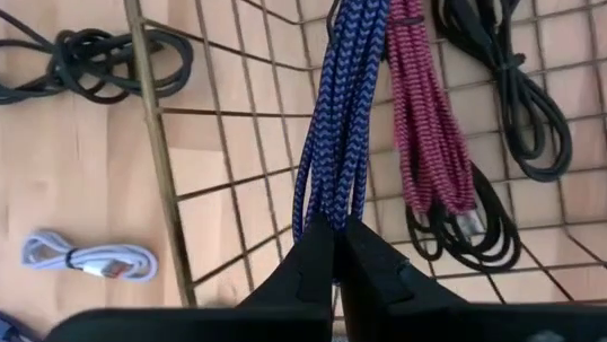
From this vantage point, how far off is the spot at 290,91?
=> 23.2 centimeters or so.
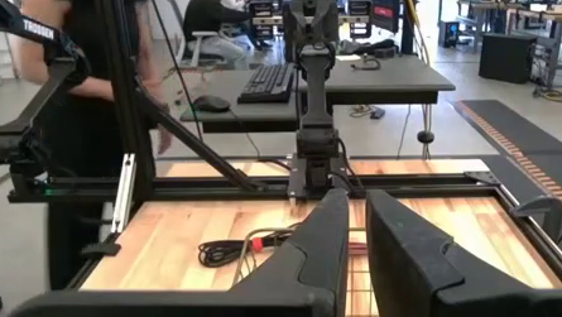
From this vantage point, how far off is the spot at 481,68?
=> 515.1 centimeters or so.
